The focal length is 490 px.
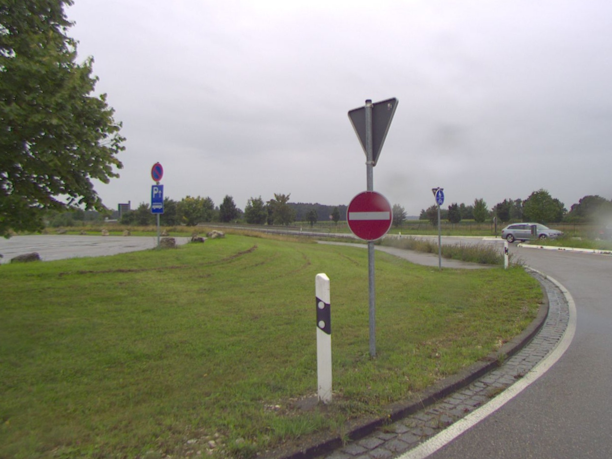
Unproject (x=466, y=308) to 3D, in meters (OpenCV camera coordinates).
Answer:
(3.13, 1.49, 9.56)

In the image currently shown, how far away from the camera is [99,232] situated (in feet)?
191

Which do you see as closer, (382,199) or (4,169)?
(382,199)

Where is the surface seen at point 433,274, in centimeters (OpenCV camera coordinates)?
(419, 144, 1602)

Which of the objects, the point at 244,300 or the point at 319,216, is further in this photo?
the point at 244,300

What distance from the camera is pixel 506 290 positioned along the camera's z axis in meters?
11.9

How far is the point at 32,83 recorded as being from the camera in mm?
5051

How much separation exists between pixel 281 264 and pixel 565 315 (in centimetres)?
864

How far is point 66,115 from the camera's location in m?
5.37

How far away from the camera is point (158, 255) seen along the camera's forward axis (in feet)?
43.6

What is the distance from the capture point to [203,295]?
9.60m

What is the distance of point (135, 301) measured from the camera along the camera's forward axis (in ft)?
28.2

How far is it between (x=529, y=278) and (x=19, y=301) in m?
13.0

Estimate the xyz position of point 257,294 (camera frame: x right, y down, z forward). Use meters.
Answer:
(-1.00, 1.30, 10.10)

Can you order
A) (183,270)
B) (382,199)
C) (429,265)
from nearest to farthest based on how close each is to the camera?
1. (382,199)
2. (183,270)
3. (429,265)

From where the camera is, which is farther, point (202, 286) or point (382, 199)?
point (202, 286)

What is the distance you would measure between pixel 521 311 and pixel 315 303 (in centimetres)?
382

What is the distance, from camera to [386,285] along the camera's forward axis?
12.4 metres

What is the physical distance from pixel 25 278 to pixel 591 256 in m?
22.7

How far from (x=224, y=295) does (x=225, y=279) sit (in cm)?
215

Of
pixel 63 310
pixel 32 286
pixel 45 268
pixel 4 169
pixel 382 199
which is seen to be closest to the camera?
pixel 382 199

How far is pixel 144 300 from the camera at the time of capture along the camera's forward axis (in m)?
8.75

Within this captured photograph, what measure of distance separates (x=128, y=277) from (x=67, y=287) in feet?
5.09
